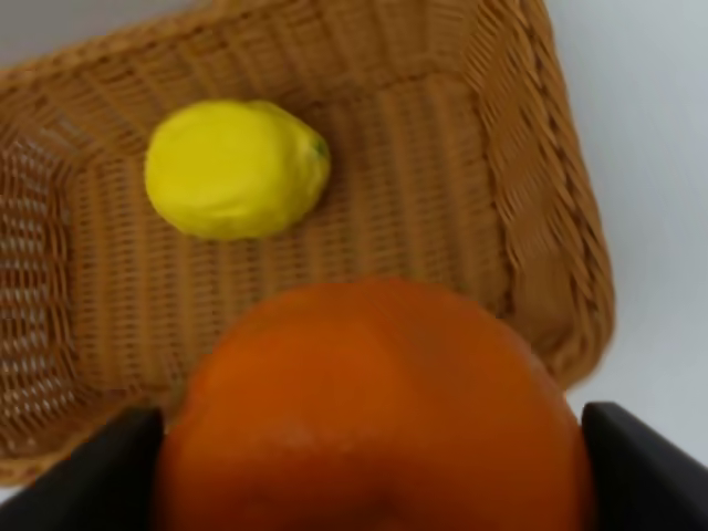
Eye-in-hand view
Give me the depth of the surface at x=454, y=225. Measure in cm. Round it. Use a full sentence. Relative to the camera, the surface at x=454, y=225 sits at a depth of 32 cm.
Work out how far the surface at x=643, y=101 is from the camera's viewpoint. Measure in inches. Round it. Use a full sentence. In camera coordinates, the surface at x=643, y=101 has a depth of 13 in.
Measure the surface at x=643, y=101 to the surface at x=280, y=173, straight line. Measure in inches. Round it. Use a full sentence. Going straight from the surface at x=643, y=101 to the surface at x=280, y=173 covers 7 in.
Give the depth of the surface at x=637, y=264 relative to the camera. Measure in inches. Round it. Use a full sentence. The range from the camera to the surface at x=637, y=264 is 12 in.
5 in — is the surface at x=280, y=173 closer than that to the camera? no
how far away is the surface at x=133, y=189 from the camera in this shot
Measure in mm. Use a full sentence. Along the camera's viewing axis, the surface at x=133, y=189 is 365 mm out.
